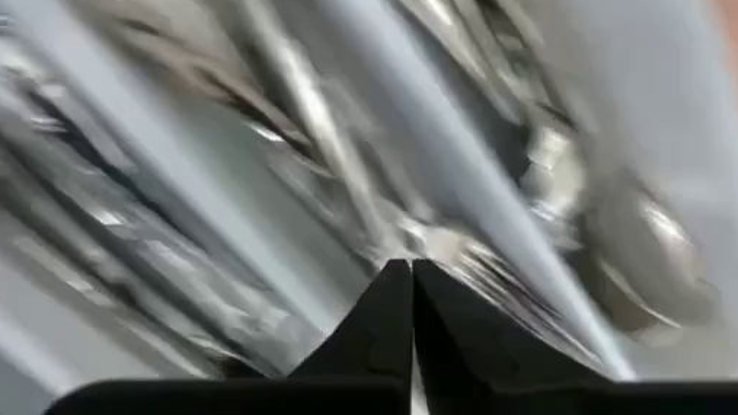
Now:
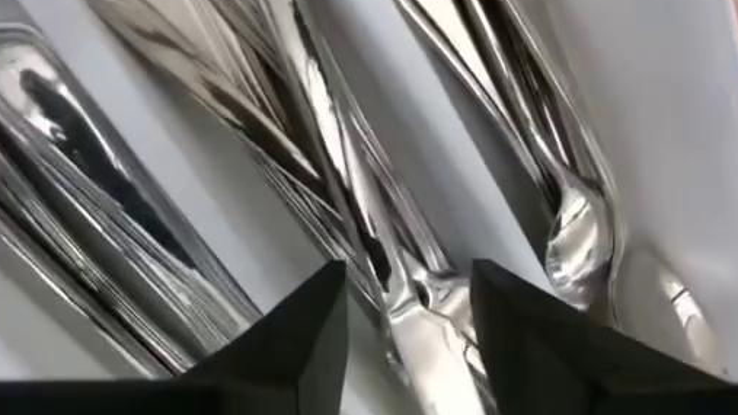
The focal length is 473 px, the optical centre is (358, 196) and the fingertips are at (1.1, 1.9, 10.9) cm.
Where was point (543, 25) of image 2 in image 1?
out of view
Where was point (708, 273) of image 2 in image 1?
[686, 194]
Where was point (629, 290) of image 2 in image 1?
[612, 226]
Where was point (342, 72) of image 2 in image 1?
[323, 46]
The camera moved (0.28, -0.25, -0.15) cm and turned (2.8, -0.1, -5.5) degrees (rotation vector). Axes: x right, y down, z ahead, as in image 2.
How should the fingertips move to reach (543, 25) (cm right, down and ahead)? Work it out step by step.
Same point in image 1: out of view, so can't triangulate
Estimated depth ≈ 12.6 cm
Right of the camera = (x − centre x) × depth / focal length = (543 − 358) × 12.6 / 473 = 4.9 cm
Down from the camera = (y − centre y) × depth / focal length = (25 − 196) × 12.6 / 473 = -4.6 cm
From the fingertips = (right, down, depth) − fingertips = (4.9, -4.6, 12.6) − (1.1, 1.9, 10.9) = (3.8, -6.5, 1.7) cm
If I closed now, would that point be between the fingertips? no
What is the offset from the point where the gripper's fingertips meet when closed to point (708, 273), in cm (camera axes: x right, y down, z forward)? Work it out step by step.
Same point in image 1: (686, 194)
Lens distortion: too large to triangulate
Estimated depth ≈ 14.0 cm
Right of the camera = (x − centre x) × depth / focal length = (708 − 358) × 14.0 / 473 = 10.4 cm
Down from the camera = (y − centre y) × depth / focal length = (273 − 196) × 14.0 / 473 = 2.3 cm
From the fingertips = (right, down, depth) − fingertips = (10.4, 2.3, 14.0) − (1.1, 1.9, 10.9) = (9.3, 0.4, 3.1) cm
If I closed now, would that point be between the fingertips? no
